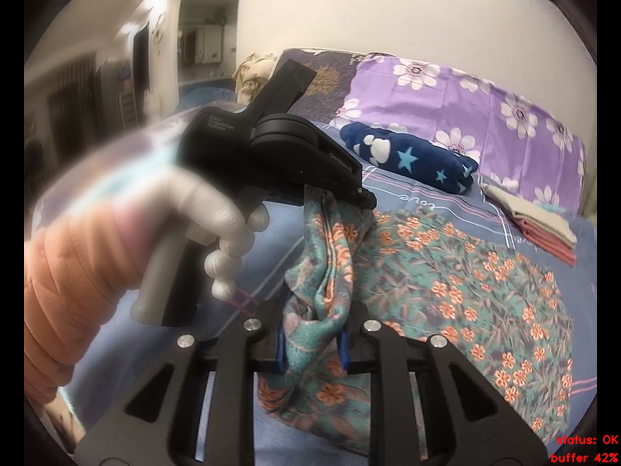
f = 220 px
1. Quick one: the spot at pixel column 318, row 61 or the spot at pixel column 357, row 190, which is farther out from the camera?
the spot at pixel column 318, row 61
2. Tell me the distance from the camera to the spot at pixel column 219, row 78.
2632mm
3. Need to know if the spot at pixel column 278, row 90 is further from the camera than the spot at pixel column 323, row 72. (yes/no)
no
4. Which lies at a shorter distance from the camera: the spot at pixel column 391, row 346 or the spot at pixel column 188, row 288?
the spot at pixel column 391, row 346
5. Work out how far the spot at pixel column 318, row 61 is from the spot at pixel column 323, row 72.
94mm
